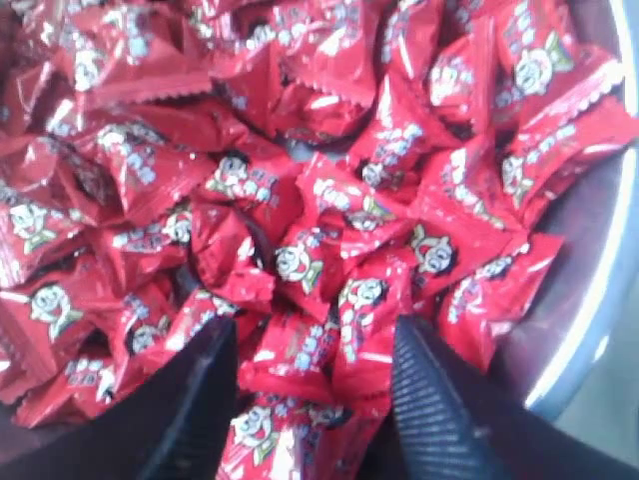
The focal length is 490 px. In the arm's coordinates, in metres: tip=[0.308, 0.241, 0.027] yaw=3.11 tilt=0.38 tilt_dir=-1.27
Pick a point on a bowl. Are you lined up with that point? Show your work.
Bowl: at (598, 300)
Where the gripper would land: (325, 327)
Offset right in the picture: about 0.069 m
Offset up in the picture: about 0.013 m
Picture right, in the arm's axes = (cos(yaw), sin(yaw)) = (cos(3.11), sin(3.11)) = (-1.000, 0.032)
Picture up, in the arm's axes = (-sin(yaw), cos(yaw)) = (-0.032, -1.000)
Move = offset right * picture right + offset up * picture up = 0.069 * (-1.000, 0.032) + 0.013 * (-0.032, -1.000) = (-0.069, -0.011) m
Target = tip + move = (0.308, 0.241) + (-0.069, -0.011) = (0.239, 0.230) m
Distance to move = sqrt((-0.069)^2 + (-0.011)^2) = 0.070 m
Lined up (within 0.02 m)? 0.070 >= 0.02, so no
